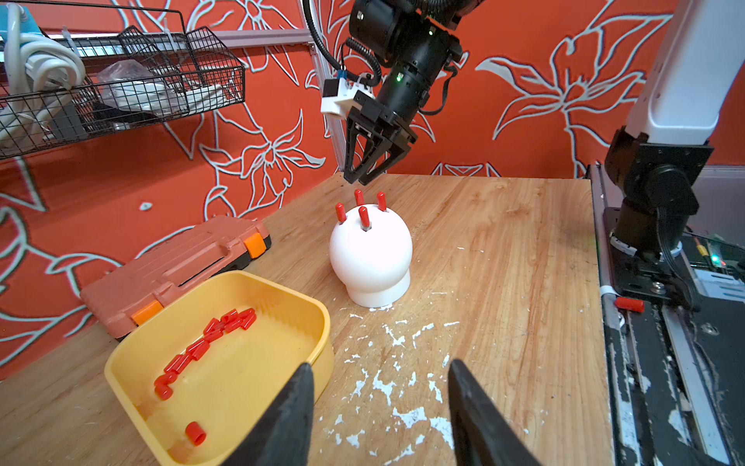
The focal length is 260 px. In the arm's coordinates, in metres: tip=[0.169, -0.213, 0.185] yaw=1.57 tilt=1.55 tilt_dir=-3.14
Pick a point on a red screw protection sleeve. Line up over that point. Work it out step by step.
Red screw protection sleeve: pixel (364, 216)
Where the gripper would land: below the image
Gap right in the image ≈ -0.025 m
Gap up in the image ≈ 0.228 m
Image right, in the arm's axes = (cos(yaw), sin(yaw)) = (cos(1.57), sin(1.57)) = (0.001, 1.000)
Image up, in the arm's axes = (-sin(yaw), cos(yaw)) = (-1.000, 0.001)
Move = gap right * image right + gap up * image up = -0.025 * (0.001, 1.000) + 0.228 * (-1.000, 0.001) = (-0.228, -0.025) m
Target = tip + move = (0.169, -0.213) + (-0.228, -0.025) = (-0.059, -0.238) m
Distance to move = sqrt((-0.228)^2 + (-0.025)^2) = 0.229 m
Lined up before moving (within 0.02 m)? 0.229 >= 0.02, so no
